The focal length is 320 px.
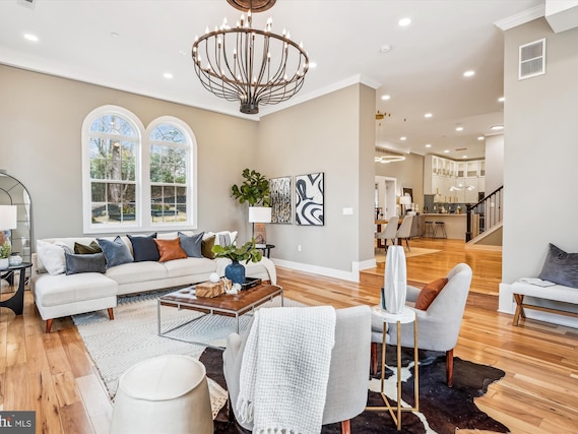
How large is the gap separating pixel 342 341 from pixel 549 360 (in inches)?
93.4

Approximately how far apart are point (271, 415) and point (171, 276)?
137 inches

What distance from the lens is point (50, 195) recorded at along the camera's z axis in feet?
16.0

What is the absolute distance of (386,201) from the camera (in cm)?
1094

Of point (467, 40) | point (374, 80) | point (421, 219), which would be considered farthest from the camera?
point (421, 219)

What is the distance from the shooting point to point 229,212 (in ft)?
23.0

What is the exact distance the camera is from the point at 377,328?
2186 millimetres

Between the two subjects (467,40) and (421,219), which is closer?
(467,40)

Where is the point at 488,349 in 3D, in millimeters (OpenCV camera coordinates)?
(1791, 1188, 2825)

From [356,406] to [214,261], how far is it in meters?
3.78

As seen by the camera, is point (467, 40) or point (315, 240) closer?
point (467, 40)

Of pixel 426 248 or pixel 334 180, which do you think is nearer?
pixel 334 180

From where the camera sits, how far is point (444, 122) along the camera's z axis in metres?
8.10

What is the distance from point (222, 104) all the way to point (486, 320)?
5.93 metres

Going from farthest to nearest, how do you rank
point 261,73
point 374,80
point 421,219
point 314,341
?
point 421,219 → point 374,80 → point 261,73 → point 314,341

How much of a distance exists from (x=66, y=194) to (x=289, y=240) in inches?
156

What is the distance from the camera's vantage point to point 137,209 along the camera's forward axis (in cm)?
583

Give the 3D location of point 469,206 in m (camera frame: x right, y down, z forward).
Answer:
(4.97, -0.28, 8.63)

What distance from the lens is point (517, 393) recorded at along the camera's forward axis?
2.14 meters

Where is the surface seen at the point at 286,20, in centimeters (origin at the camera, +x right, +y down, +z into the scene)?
(-2, -231, 371)

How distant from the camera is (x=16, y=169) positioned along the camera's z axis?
4.62m

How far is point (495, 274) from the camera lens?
16.8 ft

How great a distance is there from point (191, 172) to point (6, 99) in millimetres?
2914
